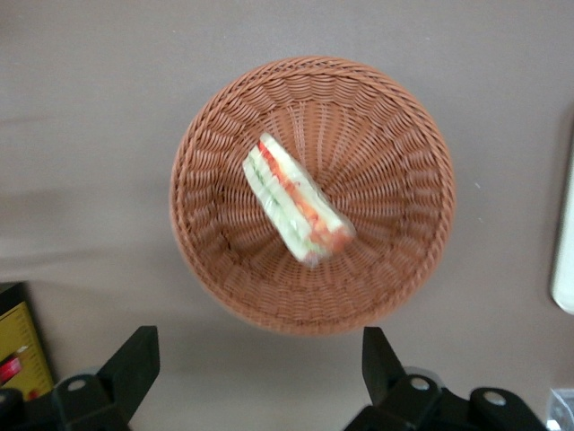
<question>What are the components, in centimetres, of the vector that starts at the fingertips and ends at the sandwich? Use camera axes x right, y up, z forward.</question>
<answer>(1.8, 7.0, 14.5)</answer>
